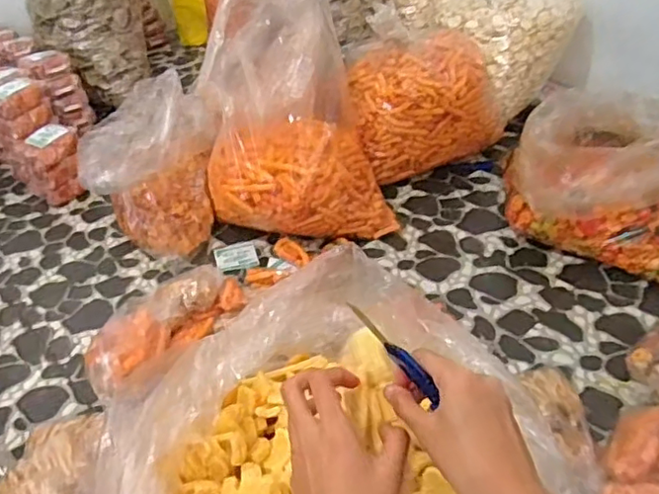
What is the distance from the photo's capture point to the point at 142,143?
121.9 cm

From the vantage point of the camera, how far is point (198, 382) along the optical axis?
54.5 centimetres

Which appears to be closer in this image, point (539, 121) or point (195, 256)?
point (539, 121)

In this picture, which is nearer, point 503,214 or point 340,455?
point 340,455

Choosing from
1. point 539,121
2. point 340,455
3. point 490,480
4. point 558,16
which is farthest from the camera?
point 558,16

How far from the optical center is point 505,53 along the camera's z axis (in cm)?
154.1

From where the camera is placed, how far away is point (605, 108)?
1.309 meters

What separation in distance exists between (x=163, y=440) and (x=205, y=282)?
0.661 m

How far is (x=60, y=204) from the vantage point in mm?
1500

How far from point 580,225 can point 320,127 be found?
1.744 ft

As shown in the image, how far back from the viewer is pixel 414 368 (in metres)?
0.422

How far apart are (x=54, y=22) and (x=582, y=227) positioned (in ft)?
4.977

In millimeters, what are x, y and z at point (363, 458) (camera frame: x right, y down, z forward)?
(21, 139, 407)

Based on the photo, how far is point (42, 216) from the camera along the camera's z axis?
147.7cm

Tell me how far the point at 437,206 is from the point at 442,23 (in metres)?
0.532

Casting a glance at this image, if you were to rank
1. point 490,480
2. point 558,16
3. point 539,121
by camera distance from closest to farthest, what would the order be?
point 490,480
point 539,121
point 558,16

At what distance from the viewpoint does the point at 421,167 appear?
1437mm

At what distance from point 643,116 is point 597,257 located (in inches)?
12.84

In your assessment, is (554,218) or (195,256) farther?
(195,256)

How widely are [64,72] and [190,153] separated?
1.959 feet

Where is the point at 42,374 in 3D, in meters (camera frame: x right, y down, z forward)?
(-0.534, 0.238, 1.087)

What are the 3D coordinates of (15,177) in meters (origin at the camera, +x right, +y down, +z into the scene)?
(-0.883, -0.195, 1.603)

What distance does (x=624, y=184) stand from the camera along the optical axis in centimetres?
113.3
